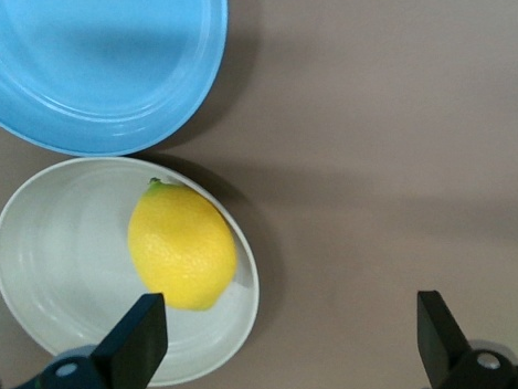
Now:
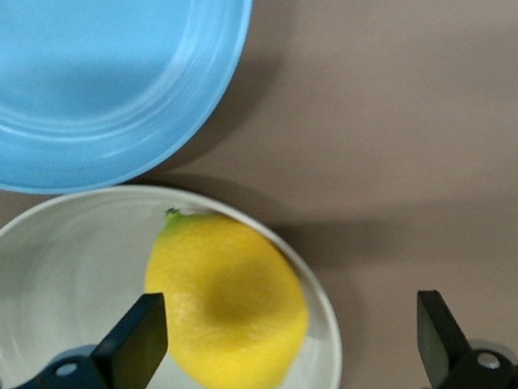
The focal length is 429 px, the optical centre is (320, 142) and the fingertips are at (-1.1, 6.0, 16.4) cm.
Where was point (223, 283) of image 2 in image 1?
[179, 232]
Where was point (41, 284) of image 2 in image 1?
[55, 219]
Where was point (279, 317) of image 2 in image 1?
[214, 262]
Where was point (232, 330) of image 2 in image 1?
[180, 263]
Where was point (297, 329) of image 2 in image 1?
[226, 272]
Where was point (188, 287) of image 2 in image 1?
[156, 230]
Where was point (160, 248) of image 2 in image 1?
[142, 202]
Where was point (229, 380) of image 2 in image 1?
[173, 294]
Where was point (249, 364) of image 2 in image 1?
[188, 287]
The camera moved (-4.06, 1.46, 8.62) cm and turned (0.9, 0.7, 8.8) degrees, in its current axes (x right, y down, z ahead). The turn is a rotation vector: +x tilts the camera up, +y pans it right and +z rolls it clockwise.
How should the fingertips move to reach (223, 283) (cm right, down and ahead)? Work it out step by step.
Same point in image 1: (179, 232)
Lens distortion: small
Without the rotation = (179, 232) rotated by (-0.9, -0.7, -8.8) degrees = (189, 261)
Parallax in x = 189 - 223 = -34 px
Pixels from centre = 189 - 320 = -131 px
Depth = (focal length × move right - pixels from centre × move ahead) / parallax = (429 × (-4.06) - (-131) × 8.62) / (-34) = (-1741.74 - (-1129.22)) / (-34) = -612.52 / (-34) = 18.0 cm
Right of the camera = (x - centre x) × depth / focal length = (223 - 320) × 18.0 / 429 = -4.1 cm
Down from the camera = (y - centre y) × depth / focal length = (283 - 142) × 18.0 / 429 = 5.9 cm
From the fingertips = (right, down, depth) - fingertips = (-4.1, 5.9, 18.0) - (-1.1, 6.0, 16.4) = (-3.0, -0.1, 1.6) cm
Between the fingers? no
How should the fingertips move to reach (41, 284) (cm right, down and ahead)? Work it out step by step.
Same point in image 1: (55, 219)
Lens distortion: small
Without the rotation = (55, 219) rotated by (-0.9, -0.7, -8.8) degrees = (62, 267)
Parallax in x = 62 - 41 = 21 px
Pixels from centre = 62 - 320 = -258 px
Depth = (focal length × move right - pixels from centre × move ahead) / parallax = (429 × (-4.06) - (-258) × 8.62) / 21 = (-1741.74 - (-2223.96)) / 21 = 482.22 / 21 = 23.0 cm
Right of the camera ≈ -15.2 cm
Down from the camera ≈ 7.7 cm
From the fingertips = (right, down, depth) - fingertips = (-15.2, 7.7, 23.0) - (-1.1, 6.0, 16.4) = (-14.1, 1.7, 6.6) cm
Between the fingers? no
